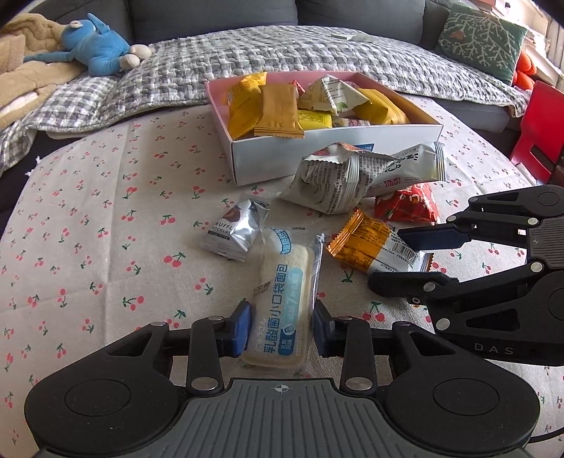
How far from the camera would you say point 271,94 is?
0.743 feet

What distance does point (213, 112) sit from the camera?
0.258m

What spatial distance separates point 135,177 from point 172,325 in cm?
18.1

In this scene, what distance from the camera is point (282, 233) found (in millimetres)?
168

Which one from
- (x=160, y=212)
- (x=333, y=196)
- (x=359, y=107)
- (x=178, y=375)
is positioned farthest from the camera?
(x=359, y=107)

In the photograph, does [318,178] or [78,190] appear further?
[78,190]

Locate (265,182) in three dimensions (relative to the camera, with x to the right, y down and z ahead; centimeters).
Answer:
(-1.6, -5.8, 24.2)

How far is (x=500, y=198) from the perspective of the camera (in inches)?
5.41

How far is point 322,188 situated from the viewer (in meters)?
0.188

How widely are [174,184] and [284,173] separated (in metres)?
0.110

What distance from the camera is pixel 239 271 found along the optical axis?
0.186 meters

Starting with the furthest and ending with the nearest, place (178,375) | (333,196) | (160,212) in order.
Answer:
(160,212), (333,196), (178,375)

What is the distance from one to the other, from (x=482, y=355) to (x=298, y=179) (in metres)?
0.168

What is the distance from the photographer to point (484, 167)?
0.287 metres

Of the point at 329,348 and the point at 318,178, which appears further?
the point at 318,178

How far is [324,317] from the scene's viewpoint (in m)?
0.115

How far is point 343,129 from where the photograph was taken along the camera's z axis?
0.715 ft

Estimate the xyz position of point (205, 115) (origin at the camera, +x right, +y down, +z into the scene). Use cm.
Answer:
(-11.1, -18.5, 33.6)

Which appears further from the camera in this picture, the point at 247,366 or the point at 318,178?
the point at 318,178

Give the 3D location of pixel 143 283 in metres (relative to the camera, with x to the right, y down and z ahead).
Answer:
(-0.104, 0.030, 0.176)

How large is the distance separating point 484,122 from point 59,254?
0.964 m

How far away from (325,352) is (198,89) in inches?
15.90

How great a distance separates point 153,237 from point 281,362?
149mm
